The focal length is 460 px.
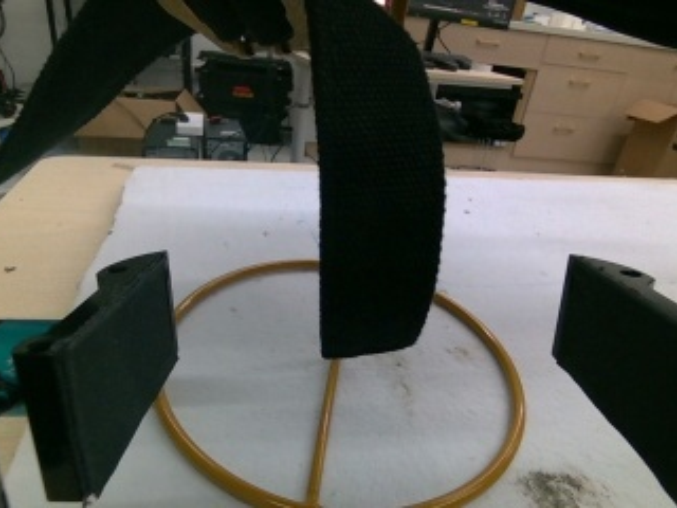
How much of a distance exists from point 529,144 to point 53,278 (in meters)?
3.157

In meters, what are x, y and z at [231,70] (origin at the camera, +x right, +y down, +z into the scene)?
(-0.615, -1.051, 2.609)

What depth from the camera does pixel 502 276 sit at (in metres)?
0.302

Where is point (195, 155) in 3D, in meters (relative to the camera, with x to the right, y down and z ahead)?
(-0.463, -0.318, 1.467)

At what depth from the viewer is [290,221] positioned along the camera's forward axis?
34.1cm

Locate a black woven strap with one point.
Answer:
[377,168]

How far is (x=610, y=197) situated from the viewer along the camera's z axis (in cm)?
48.5

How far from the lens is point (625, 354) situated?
0.085 metres

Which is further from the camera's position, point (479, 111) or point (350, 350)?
point (479, 111)

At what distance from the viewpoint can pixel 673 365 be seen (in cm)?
7.4

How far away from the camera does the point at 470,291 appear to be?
0.918 feet

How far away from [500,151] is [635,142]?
842 millimetres

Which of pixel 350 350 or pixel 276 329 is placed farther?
pixel 276 329

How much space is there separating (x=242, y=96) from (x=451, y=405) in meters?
2.744

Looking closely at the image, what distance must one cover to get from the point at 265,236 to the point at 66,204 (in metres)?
0.177

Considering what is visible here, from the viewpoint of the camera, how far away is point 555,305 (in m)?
0.275

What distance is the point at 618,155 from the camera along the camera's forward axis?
3.133 meters

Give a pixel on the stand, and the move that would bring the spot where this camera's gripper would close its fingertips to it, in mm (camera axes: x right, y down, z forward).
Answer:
[326, 405], offset (-10, 52, 67)
